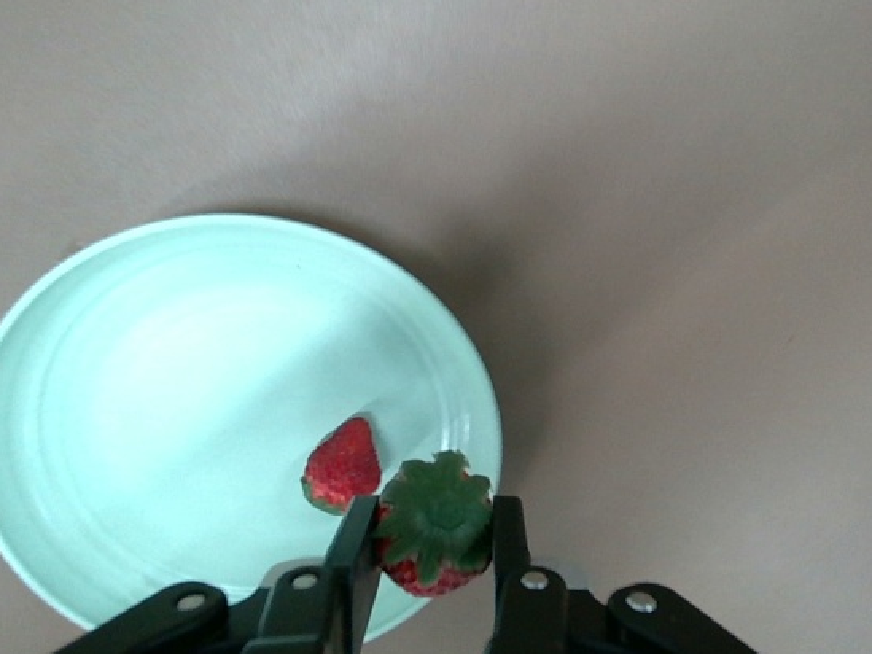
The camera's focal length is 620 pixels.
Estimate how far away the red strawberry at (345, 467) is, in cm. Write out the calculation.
Real span ≈ 3.3 cm
Edges: (307, 499), (373, 445)
Span in pixels = sqrt((373 - 307)^2 + (499 - 445)^2) = 85 px
Distance from the camera = focal length * real span / span in pixels = 620 * 3.3 / 85 = 24.1 cm
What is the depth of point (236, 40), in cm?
22.3
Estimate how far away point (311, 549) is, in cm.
27.5
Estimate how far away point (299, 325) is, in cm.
24.9
